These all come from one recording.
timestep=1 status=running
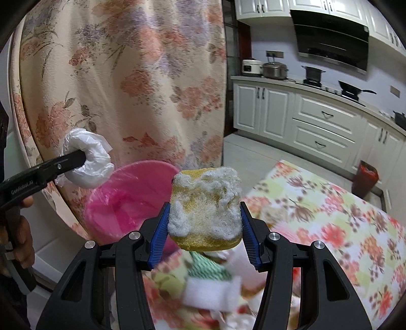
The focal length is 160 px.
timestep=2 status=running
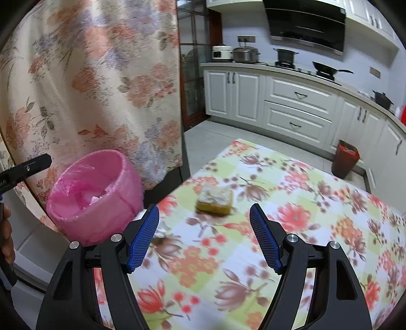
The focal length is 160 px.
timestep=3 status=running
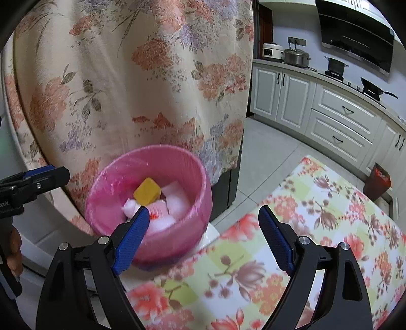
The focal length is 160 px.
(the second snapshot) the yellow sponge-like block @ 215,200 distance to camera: 28.3 centimetres
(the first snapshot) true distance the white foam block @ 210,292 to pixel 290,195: 30.1 centimetres
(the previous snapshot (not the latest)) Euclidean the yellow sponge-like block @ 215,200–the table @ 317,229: 22.1 centimetres
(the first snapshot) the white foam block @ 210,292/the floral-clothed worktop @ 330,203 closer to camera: The white foam block
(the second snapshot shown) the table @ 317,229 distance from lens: 23.4 centimetres
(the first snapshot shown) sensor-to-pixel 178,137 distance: 45.6 centimetres
